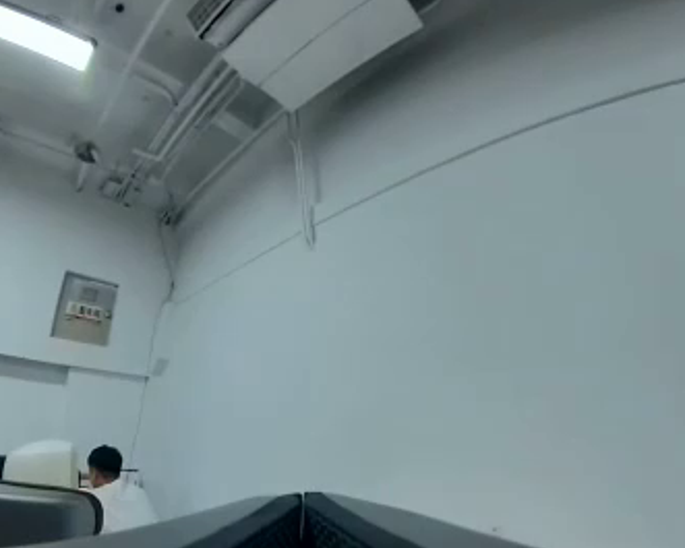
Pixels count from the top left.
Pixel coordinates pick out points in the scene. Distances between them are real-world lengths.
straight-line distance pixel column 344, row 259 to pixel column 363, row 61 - 96cm
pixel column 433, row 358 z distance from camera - 94cm
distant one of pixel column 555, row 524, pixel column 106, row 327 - Pixel column 106, row 327
